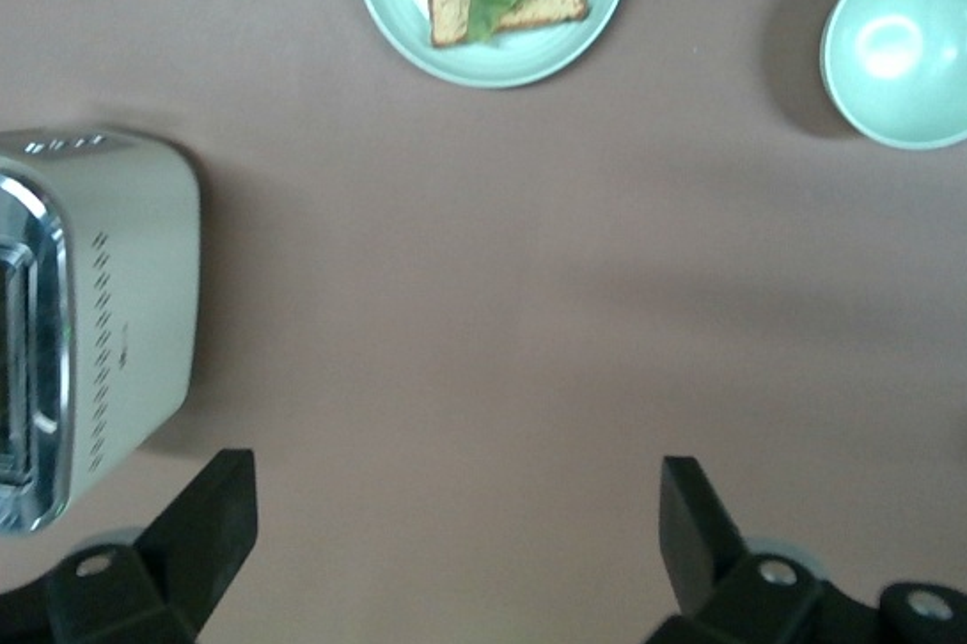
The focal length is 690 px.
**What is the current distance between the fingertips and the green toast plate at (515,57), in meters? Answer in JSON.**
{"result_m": 0.408}

